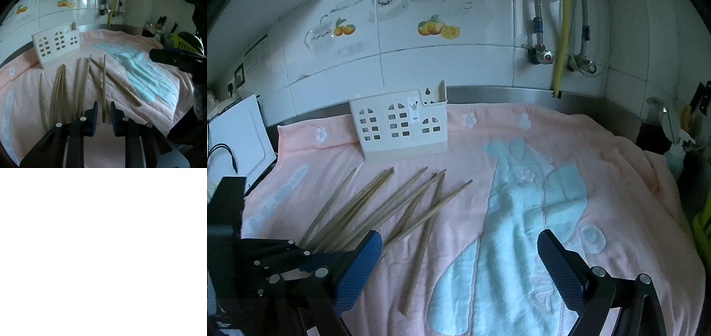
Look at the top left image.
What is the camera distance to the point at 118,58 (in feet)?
0.947

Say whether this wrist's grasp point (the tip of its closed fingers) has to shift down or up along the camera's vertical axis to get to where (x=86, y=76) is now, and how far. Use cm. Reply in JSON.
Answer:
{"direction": "up", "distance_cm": 5.5}

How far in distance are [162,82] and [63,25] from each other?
388 millimetres

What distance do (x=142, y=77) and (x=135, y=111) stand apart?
115mm

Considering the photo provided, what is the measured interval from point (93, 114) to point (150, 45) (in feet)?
1.672

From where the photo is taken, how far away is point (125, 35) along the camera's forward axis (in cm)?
50.5

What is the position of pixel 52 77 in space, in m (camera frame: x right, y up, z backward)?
(-0.157, 0.019, -0.206)

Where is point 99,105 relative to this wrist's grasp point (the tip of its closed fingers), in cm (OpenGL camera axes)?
(-1.0, -0.8, -2.2)

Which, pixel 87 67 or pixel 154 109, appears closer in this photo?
pixel 154 109

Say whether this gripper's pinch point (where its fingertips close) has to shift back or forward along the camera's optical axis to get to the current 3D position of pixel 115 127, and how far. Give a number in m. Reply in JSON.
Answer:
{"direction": "back", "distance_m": 0.062}

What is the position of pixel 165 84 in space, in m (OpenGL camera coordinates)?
(0.197, -0.004, -0.200)

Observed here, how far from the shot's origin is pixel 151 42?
0.400 metres

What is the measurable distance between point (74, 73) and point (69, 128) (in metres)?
0.179

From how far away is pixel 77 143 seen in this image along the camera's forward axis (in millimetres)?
42

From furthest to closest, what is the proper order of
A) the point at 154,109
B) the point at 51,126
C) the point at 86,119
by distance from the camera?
the point at 154,109
the point at 51,126
the point at 86,119

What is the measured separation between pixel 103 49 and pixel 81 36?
15.3cm

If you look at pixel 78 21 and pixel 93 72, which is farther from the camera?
pixel 78 21

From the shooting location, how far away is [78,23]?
33.9cm

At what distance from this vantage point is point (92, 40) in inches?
16.88

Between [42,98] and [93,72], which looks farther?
[93,72]

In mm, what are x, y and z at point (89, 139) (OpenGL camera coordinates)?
(-24, -92, -104)

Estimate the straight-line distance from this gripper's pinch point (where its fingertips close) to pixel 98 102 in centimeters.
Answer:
3.0

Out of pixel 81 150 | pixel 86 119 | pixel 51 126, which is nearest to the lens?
pixel 81 150

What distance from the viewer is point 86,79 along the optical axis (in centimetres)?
20.1

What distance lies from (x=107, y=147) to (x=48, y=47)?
12.74 inches

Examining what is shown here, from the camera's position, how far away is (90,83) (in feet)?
0.636

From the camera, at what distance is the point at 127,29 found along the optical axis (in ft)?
1.851
